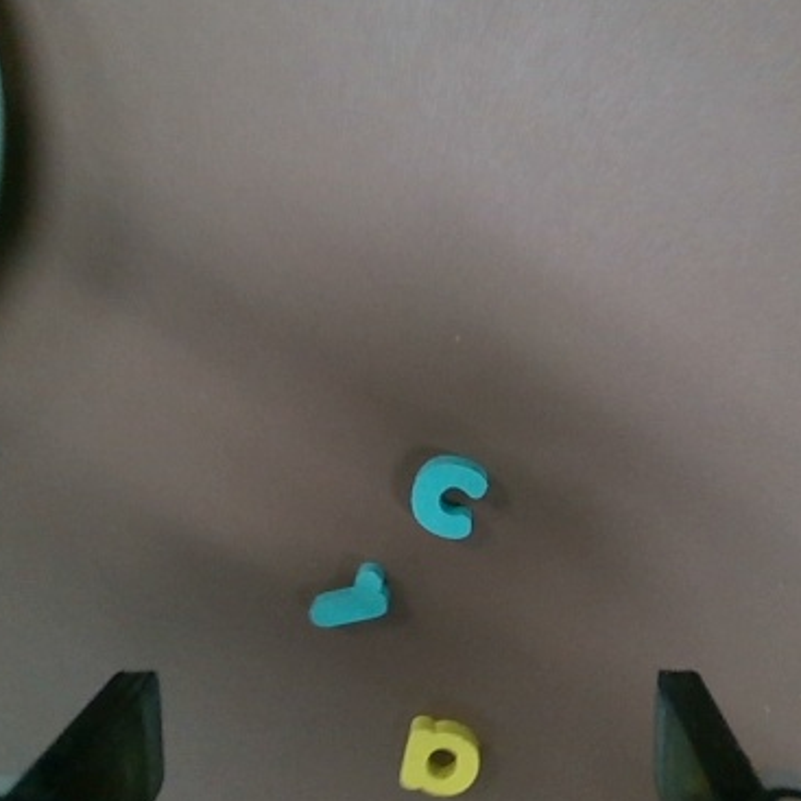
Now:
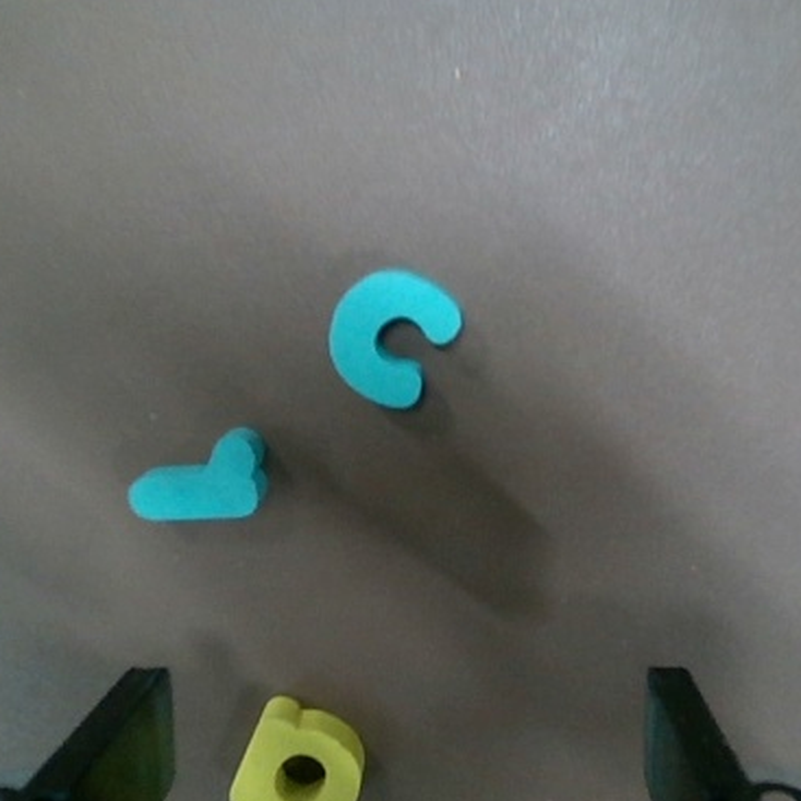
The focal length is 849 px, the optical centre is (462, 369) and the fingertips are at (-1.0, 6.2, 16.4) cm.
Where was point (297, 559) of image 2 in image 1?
[417, 635]
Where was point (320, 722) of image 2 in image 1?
[448, 727]
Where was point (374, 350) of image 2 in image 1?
[439, 507]
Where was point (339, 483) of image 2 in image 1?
[433, 587]
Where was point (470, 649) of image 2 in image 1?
[532, 670]
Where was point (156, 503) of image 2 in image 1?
[327, 616]
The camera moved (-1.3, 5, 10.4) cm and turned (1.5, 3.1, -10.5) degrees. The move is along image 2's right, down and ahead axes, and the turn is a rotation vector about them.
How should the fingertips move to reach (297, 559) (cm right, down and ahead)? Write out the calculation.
Match in image 1: (417, 635)
Lens distortion: small
Without the rotation = (417, 635) rotated by (-1.5, -3.1, 10.5) degrees = (320, 644)
Shift in y = 644 − 559 = 85 px
Pixels from centre = 644 − 369 = 275 px
Depth = (focal length × move down − pixels from centre × move ahead) ÷ shift = (849 × 5 − 275 × 10.4) ÷ 85 = (4245 − 2860) ÷ 85 = 1385 ÷ 85 = 16.3 cm
Right of the camera = (x − centre x) × depth ÷ focal length = (297 − 462) × 16.3 ÷ 849 = -3.2 cm
Down from the camera = (y − centre y) × depth ÷ focal length = (559 − 369) × 16.3 ÷ 849 = 3.6 cm
From the fingertips = (right, down, depth) − fingertips = (-3.2, 3.6, 16.3) − (-1.0, 6.2, 16.4) = (-2.2, -2.6, -0.1) cm
Between the fingers? no
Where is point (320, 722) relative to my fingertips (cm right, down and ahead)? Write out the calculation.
Match in image 1: (448, 727)
Lens distortion: small
Without the rotation = (448, 727) rotated by (-1.5, -3.1, 10.5) degrees = (334, 742)
Shift in y = 742 − 722 = 20 px
Pixels from centre = 742 − 369 = 373 px
Depth = (focal length × move down − pixels from centre × move ahead) ÷ shift = (849 × 5 − 373 × 10.4) ÷ 20 = (4245 − 3879.2) ÷ 20 = 365.8 ÷ 20 = 18.3 cm
Right of the camera = (x − centre x) × depth ÷ focal length = (320 − 462) × 18.3 ÷ 849 = -3.1 cm
Down from the camera = (y − centre y) × depth ÷ focal length = (722 − 369) × 18.3 ÷ 849 = 7.6 cm
From the fingertips = (right, down, depth) − fingertips = (-3.1, 7.6, 18.3) − (-1.0, 6.2, 16.4) = (-2.1, 1.4, 1.9) cm
Between the fingers? maybe
